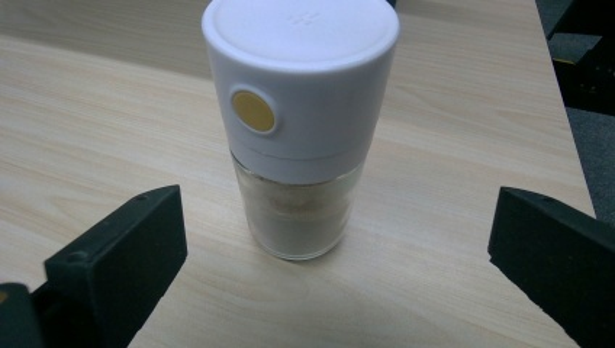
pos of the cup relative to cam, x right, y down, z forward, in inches (-0.1, -1.5, 4.0)
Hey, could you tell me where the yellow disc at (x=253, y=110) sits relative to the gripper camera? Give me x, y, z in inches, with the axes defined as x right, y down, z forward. (-0.7, -0.9, 4.3)
